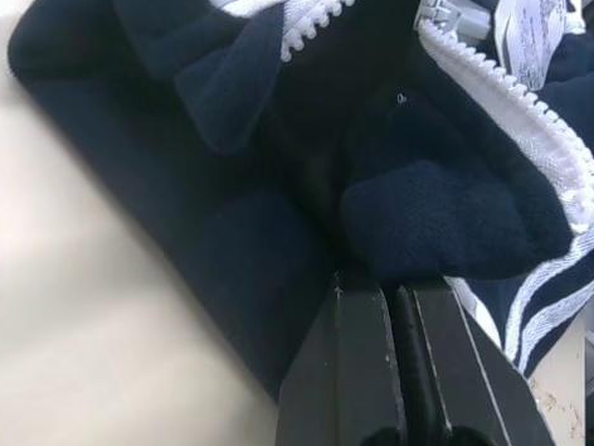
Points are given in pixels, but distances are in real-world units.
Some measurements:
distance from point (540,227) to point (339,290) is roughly 4 cm
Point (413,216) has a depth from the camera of 8 cm.
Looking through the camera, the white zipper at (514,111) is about 9 cm away.
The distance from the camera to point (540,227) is 8 cm.
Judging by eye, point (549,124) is 9 cm from the camera.
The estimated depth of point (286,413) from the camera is 6 cm.
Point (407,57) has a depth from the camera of 10 cm.
